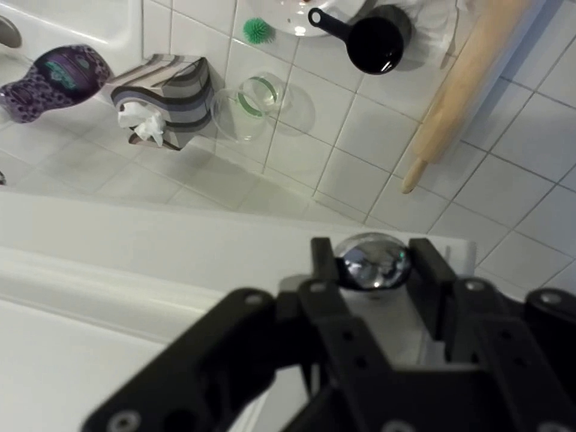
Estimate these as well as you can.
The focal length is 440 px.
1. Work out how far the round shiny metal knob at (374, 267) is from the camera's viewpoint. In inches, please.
Seen from the camera, the round shiny metal knob at (374, 267) lies at a depth of 6.5 in.
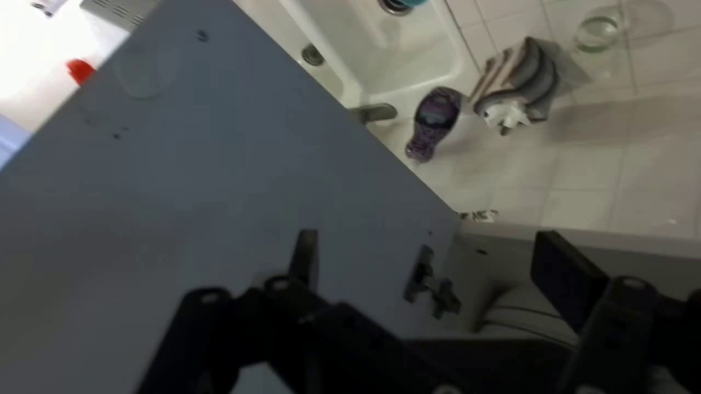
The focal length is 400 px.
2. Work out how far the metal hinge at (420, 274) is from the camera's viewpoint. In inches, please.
Seen from the camera, the metal hinge at (420, 274) lies at a depth of 17.3 in.
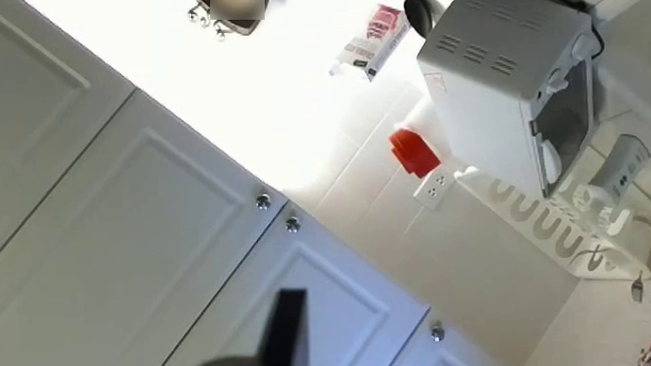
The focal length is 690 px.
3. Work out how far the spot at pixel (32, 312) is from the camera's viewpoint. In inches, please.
Seen from the camera, the spot at pixel (32, 312) lies at a depth of 48.4 in.
